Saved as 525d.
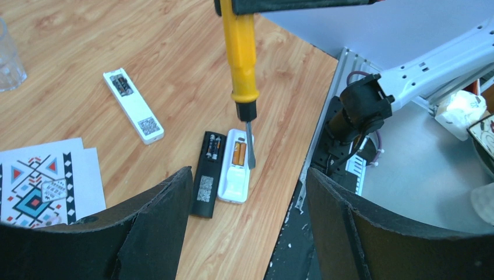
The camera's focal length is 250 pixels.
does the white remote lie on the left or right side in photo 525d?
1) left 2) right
1)
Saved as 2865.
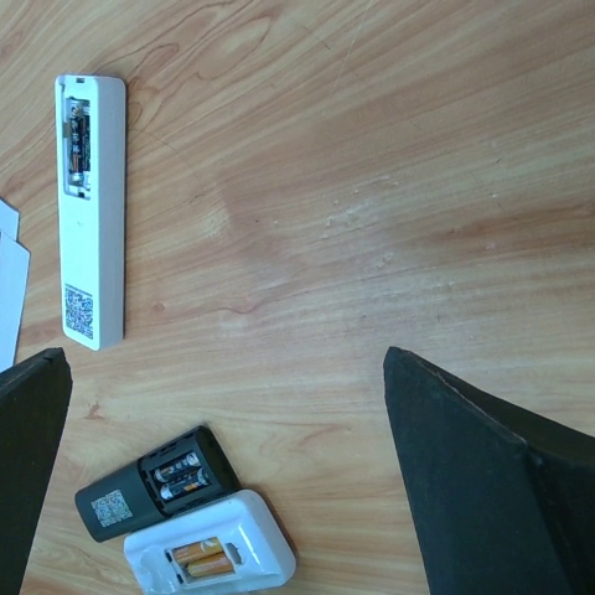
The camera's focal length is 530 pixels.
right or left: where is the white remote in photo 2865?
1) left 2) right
1)
